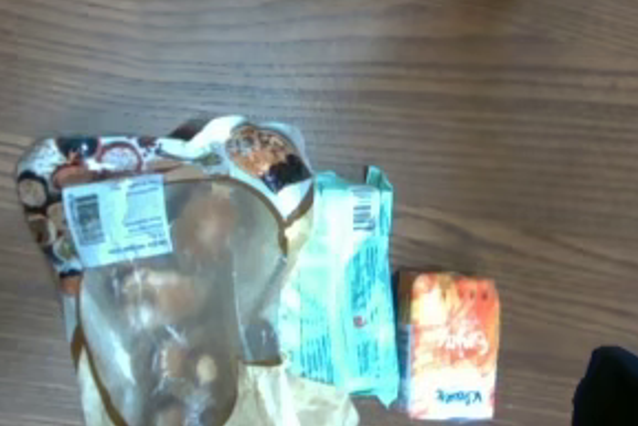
Q: Would the white barcode label seen at (113, 210) have to move rightward in the image to sit directly above or below the teal packet seen at (334, 305)?
A: yes
Q: After a left-right flip of the image, is the teal packet seen at (334, 305) to the left or right of the white barcode label seen at (113, 210)?
A: left
